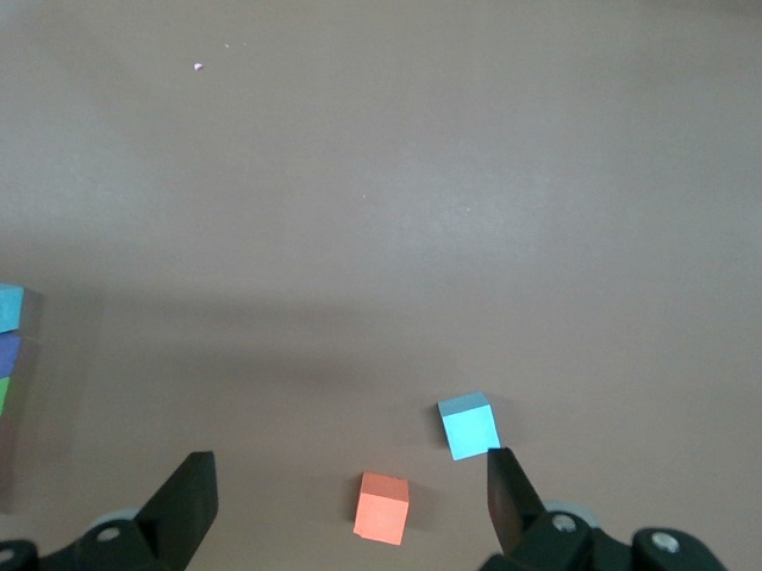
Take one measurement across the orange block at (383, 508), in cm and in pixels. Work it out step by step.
Actual size ≈ 6.2 cm
Opposite edges: (358, 503), (406, 513)
Size in pixels = √((406 − 358)² + (513 − 503)²) = 49 px
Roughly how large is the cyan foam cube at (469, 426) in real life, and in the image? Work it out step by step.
Actual size ≈ 7.4 cm
Opposite edges: (461, 396), (477, 454)
Size in pixels = √((477 − 461)² + (454 − 396)²) = 60 px
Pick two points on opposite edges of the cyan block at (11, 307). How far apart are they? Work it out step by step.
Actual size ≈ 6.3 cm
Opposite edges: (11, 284), (11, 330)
Size in pixels = 330 − 284 = 46 px
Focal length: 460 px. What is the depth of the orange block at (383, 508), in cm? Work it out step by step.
Depth = focal length × actual size / size in pixels = 460 × 6.2 / 49 = 58.2 cm
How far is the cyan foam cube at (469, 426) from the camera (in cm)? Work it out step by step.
Depth = focal length × actual size / size in pixels = 460 × 7.4 / 60 = 56.7 cm
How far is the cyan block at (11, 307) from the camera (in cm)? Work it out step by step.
Depth = focal length × actual size / size in pixels = 460 × 6.3 / 46 = 63.0 cm
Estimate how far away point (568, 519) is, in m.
0.10
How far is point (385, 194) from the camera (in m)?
0.60
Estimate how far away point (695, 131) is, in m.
0.59
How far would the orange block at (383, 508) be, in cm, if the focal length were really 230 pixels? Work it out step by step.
Depth = focal length × actual size / size in pixels = 230 × 6.2 / 49 = 29.1 cm
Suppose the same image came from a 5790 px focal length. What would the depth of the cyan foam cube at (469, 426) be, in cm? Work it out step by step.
Depth = focal length × actual size / size in pixels = 5790 × 7.4 / 60 = 714.1 cm
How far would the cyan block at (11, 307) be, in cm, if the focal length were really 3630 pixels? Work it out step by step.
Depth = focal length × actual size / size in pixels = 3630 × 6.3 / 46 = 497.2 cm
